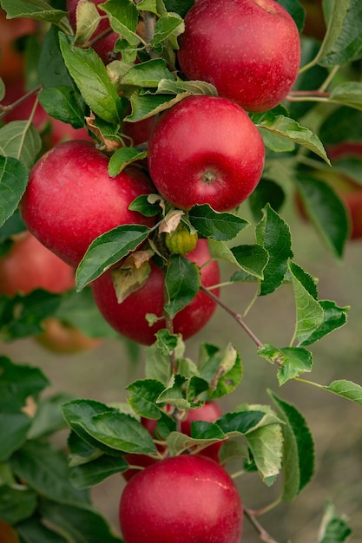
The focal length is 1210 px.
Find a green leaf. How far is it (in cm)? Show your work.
Location: (294, 449)
Edge pixels: (289, 403), (299, 493)
Size in the image = sqrt((299 - 289)^2 + (493 - 403)^2) = 91 px
Actual size ≈ 6.0 cm
Distance from the camera = focal length * actual size / size in the image = 1210 * 6.0 / 91 = 79.8 cm
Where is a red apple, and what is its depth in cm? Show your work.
Location: (80, 198)
Edge pixels: (23, 219), (146, 175)
Size in the image = sqrt((146 - 23)^2 + (219 - 175)^2) = 131 px
Actual size ≈ 7.6 cm
Distance from the camera = focal length * actual size / size in the image = 1210 * 7.6 / 131 = 70.2 cm
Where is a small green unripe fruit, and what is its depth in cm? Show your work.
Location: (181, 240)
Edge pixels: (166, 243), (196, 238)
Size in the image = sqrt((196 - 166)^2 + (243 - 238)^2) = 30 px
Actual size ≈ 1.8 cm
Distance from the camera = focal length * actual size / size in the image = 1210 * 1.8 / 30 = 72.6 cm
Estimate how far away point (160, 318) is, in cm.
74.1
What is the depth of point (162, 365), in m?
0.76
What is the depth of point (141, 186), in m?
0.71
